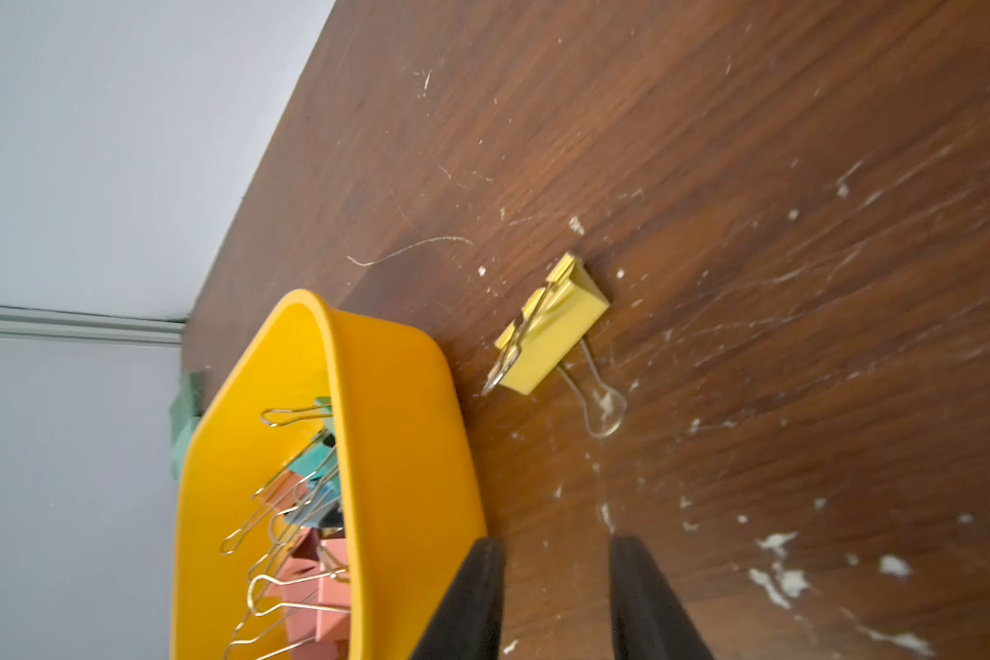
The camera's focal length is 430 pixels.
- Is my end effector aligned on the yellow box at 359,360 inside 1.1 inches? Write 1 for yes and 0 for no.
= 0
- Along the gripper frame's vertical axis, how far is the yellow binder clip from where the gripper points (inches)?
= up by 0.9
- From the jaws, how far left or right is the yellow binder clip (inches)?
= right by 0.4
